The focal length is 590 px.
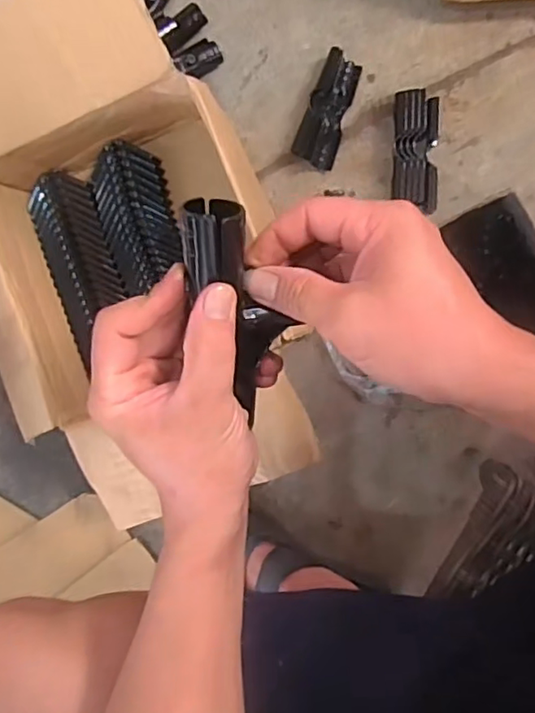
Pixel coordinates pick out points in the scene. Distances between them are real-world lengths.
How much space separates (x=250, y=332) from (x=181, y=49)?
57.4 centimetres

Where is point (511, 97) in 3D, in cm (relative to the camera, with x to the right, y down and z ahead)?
(28.6, -30.5, 67.1)

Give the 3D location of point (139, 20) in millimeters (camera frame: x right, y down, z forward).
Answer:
(-134, -351, 596)

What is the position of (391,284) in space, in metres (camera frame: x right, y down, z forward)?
(0.056, -0.032, 0.262)

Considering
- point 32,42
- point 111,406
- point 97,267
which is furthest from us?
point 97,267

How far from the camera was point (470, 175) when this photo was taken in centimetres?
69.0

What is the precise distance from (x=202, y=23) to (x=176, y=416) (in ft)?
2.055

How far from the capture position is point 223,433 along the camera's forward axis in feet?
0.996

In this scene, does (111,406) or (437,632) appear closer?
(111,406)

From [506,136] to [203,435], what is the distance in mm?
571

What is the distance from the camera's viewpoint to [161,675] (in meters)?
0.335

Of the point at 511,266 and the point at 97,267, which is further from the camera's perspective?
the point at 97,267

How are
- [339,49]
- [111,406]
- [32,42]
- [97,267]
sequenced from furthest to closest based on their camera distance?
[97,267], [339,49], [32,42], [111,406]

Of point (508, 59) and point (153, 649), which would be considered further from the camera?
point (508, 59)

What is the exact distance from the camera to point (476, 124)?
68.2 centimetres

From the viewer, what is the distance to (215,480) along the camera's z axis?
311mm

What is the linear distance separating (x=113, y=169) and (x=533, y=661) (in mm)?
662

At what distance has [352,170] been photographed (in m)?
0.713

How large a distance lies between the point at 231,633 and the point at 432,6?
2.319 ft

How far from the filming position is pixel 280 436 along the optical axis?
629 mm

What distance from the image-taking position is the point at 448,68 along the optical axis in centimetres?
68.6

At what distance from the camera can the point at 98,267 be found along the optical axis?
756mm

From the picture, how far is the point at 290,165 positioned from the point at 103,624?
543 millimetres
